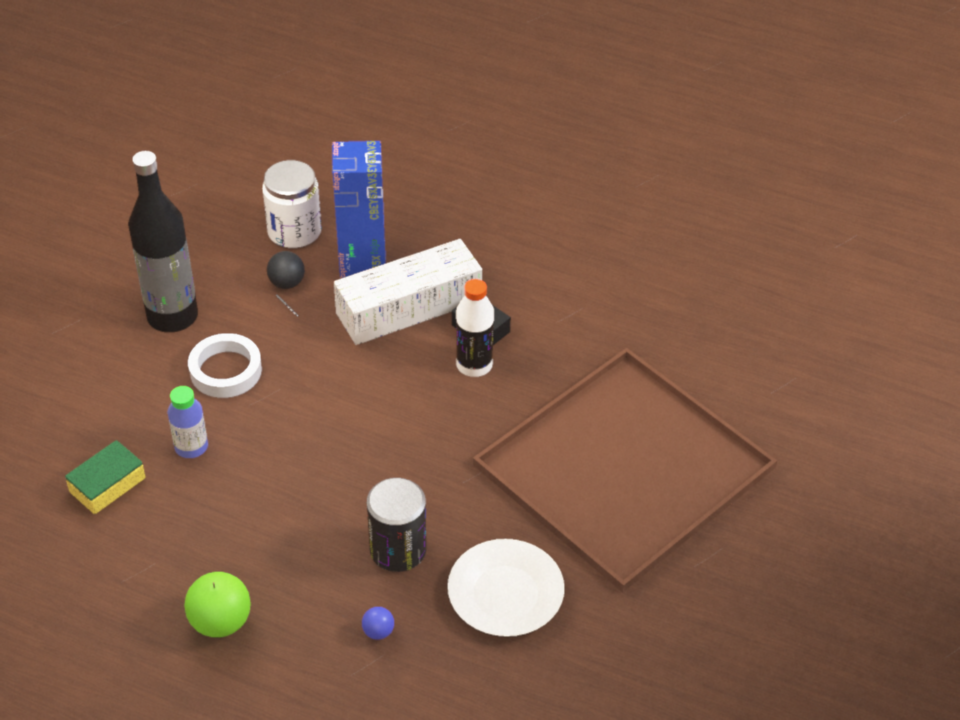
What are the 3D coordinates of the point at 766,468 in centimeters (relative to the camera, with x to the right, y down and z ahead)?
(38.8, 14.7, 223.3)

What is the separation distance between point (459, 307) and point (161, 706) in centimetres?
67.6

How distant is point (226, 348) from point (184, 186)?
372 mm

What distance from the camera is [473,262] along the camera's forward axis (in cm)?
242.2

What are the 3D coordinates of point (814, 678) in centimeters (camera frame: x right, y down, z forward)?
(41.2, 39.3, 203.1)

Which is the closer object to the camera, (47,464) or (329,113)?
(47,464)

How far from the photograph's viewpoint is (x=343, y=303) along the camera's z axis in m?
2.38

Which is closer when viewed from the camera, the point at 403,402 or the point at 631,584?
the point at 631,584

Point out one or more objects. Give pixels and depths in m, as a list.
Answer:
- bottle (475, 330): 2.290 m
- jar (292, 204): 2.462 m

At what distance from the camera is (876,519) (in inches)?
86.51

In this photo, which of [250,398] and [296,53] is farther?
[296,53]

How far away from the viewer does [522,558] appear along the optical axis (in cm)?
213.5

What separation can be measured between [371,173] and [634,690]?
0.81 m

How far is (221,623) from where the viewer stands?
201.5cm

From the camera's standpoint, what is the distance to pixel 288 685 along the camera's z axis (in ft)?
6.61

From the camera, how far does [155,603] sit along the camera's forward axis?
82.44 inches

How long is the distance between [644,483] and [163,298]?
73.4cm

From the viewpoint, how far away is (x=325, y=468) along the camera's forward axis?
2245 millimetres
